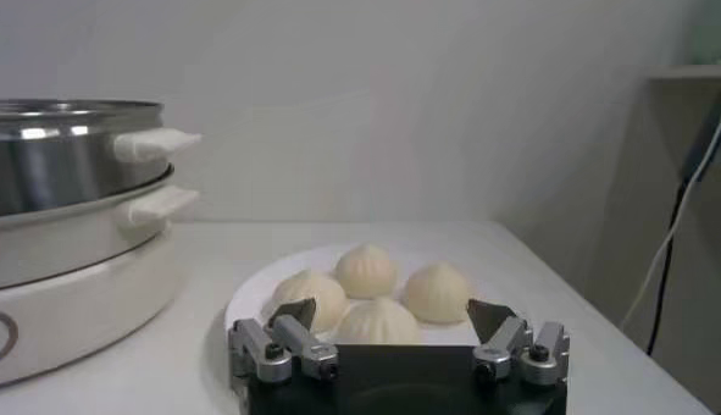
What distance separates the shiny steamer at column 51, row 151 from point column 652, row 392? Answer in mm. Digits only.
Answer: 526
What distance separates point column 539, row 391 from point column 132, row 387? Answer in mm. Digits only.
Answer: 338
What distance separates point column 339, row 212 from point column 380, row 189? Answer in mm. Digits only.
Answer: 86
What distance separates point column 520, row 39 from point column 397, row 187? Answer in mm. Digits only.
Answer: 331
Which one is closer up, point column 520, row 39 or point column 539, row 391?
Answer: point column 539, row 391
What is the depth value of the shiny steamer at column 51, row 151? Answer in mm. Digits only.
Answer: 310
